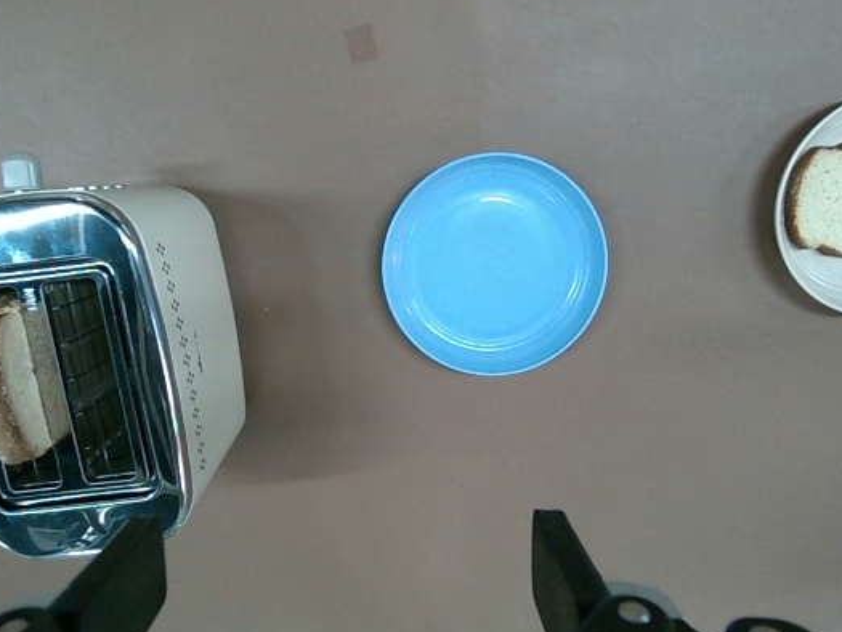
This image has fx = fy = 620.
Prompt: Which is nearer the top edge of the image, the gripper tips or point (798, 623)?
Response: The gripper tips.

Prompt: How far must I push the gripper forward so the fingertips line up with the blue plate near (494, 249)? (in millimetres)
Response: 404 mm.

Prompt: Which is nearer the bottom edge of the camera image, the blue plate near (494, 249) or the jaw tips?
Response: The jaw tips.

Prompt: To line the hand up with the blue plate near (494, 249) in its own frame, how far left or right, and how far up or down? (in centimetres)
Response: Right 10.2 cm and up 6.3 cm.

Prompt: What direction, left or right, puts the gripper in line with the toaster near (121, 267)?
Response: Left.

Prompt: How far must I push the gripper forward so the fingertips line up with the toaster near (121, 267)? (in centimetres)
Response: 23.0 cm.

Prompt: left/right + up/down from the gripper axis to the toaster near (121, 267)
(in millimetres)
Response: Left 160 mm and up 56 mm.

